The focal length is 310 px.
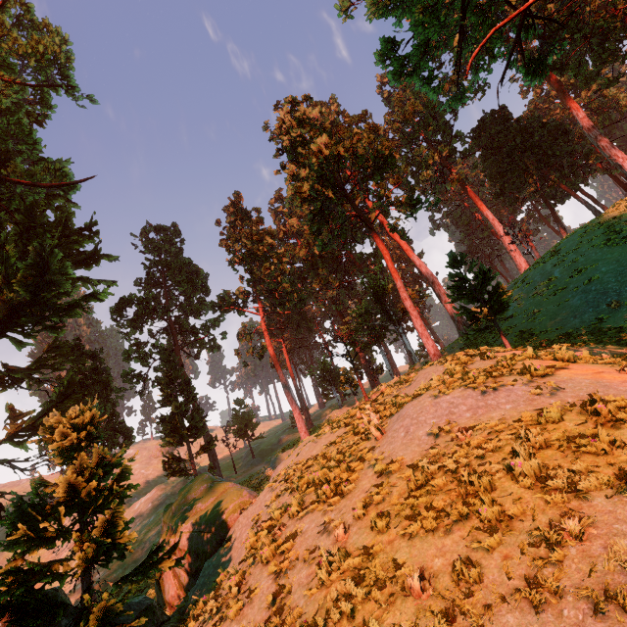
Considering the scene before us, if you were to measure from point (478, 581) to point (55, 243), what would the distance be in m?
33.0

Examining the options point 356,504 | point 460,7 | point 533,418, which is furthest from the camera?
point 460,7

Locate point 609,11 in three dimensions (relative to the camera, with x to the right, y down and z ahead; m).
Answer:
(26.59, -27.11, 28.12)

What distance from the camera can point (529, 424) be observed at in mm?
6559

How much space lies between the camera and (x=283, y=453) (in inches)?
1217

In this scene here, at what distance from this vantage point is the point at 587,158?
4038 centimetres

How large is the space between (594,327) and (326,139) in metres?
17.4

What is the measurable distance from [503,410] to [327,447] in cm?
844

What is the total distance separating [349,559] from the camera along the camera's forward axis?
18.9 feet

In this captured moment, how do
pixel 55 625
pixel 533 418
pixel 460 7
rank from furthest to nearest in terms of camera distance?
1. pixel 460 7
2. pixel 55 625
3. pixel 533 418

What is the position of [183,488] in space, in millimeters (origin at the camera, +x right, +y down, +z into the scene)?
(-8210, 11060, 19828)

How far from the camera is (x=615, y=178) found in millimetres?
49156

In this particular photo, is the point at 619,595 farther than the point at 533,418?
No

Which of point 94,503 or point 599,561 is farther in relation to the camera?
point 94,503

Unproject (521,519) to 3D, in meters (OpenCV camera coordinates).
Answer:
(3.09, 3.06, 4.65)

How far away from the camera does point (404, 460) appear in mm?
7707

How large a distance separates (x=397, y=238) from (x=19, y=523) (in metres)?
31.4

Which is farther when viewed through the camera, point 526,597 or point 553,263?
point 553,263

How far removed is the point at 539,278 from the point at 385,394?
15.5m

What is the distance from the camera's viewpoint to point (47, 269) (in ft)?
73.3

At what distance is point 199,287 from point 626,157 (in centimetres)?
4703

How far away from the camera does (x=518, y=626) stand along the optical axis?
11.7 feet

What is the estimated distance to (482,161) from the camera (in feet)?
142
